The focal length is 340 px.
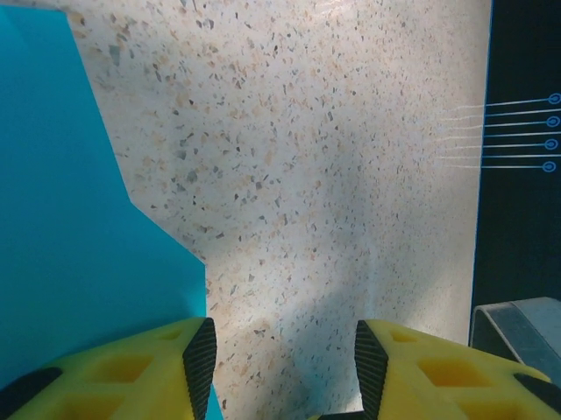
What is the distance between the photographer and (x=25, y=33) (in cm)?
6.3

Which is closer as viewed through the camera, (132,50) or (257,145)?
(132,50)

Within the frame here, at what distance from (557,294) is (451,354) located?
25.56 inches

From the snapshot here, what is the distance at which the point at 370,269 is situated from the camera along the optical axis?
208 mm

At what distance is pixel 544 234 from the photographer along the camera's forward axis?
561 millimetres

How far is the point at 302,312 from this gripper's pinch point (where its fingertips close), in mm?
60

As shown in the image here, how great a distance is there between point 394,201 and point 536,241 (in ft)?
1.602

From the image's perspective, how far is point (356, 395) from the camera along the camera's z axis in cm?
20.5

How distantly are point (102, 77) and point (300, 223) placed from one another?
91 mm

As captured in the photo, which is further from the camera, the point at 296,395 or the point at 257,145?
the point at 296,395

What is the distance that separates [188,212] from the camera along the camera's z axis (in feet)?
0.322

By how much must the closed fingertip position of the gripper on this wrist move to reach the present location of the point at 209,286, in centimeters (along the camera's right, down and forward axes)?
(-2.4, -1.0, 1.3)

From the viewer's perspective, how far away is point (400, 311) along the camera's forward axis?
26.2cm

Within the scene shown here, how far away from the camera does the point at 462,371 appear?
66 mm

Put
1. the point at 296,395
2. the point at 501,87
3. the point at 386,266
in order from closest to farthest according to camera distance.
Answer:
1. the point at 296,395
2. the point at 386,266
3. the point at 501,87

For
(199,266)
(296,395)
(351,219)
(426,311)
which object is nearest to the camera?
(199,266)

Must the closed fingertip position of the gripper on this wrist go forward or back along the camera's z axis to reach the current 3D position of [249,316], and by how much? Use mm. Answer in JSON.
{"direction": "forward", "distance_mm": 29}

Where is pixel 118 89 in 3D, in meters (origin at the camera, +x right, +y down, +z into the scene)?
(-0.038, -0.028, 0.080)

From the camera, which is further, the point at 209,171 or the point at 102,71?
the point at 209,171

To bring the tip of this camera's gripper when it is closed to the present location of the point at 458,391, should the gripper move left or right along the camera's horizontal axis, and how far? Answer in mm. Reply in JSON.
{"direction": "right", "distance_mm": 28}

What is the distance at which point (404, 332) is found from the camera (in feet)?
0.259

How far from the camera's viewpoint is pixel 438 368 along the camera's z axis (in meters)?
0.068

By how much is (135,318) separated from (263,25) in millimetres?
102

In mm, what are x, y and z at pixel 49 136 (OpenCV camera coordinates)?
(-45, -14, 65)

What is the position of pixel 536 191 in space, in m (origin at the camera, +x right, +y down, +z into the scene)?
(0.432, -0.031, 0.569)

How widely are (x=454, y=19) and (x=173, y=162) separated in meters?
0.369

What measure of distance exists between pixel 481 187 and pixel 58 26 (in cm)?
68.0
